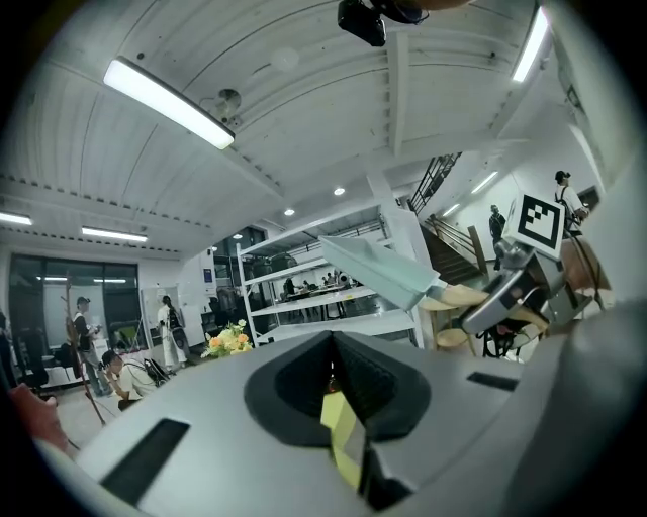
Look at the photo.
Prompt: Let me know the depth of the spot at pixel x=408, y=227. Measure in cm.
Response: 333.9 centimeters

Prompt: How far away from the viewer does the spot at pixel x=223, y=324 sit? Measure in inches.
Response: 150.3 inches

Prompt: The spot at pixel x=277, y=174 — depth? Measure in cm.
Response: 206.8 centimeters

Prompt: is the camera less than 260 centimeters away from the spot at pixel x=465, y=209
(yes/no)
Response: No

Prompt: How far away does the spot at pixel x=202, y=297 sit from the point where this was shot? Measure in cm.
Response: 383.5 centimeters

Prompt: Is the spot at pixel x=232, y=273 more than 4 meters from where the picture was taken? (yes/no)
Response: Yes

